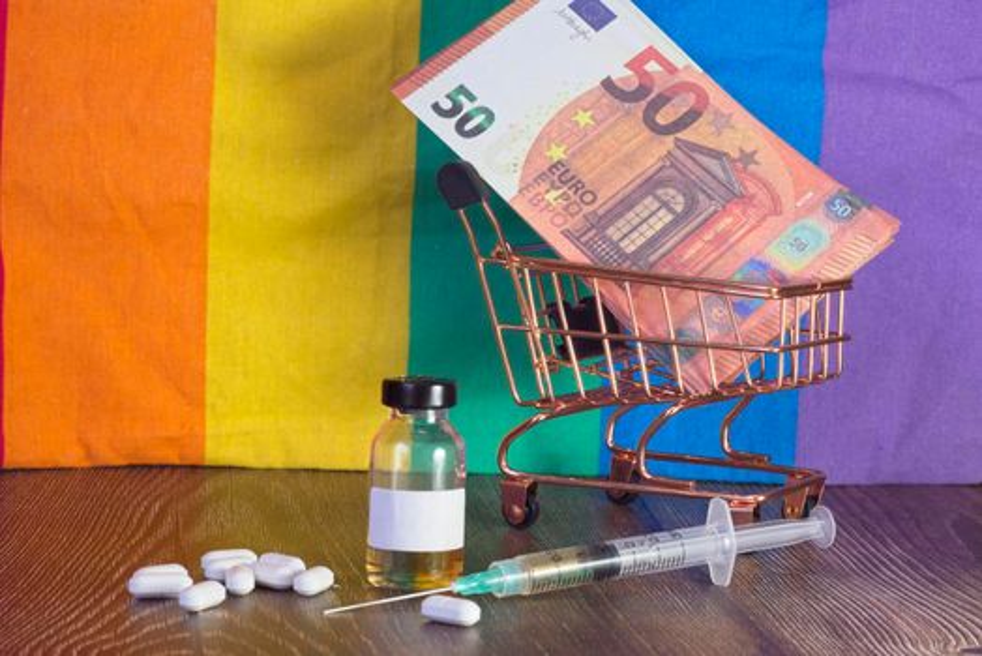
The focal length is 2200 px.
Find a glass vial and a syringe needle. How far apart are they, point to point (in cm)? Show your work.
Glass vial: pixel (416, 488), depth ~ 60.2 cm
Syringe needle: pixel (386, 600), depth ~ 58.3 cm
Gap in the image plane ~ 2.9 cm
Depth gap = 60.2 - 58.3 = 1.9 cm
Straight-line distance = sqrt(gap in the image plane**2 + depth gap**2) = sqrt(2.9**2 + 1.9**2) = 3.5 cm
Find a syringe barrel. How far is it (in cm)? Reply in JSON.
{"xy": [606, 561], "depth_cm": 60.8}
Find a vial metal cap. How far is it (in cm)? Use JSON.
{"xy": [418, 394], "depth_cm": 60.2}
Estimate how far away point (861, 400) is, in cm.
78.7
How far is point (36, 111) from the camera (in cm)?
74.3
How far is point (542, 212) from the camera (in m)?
0.673
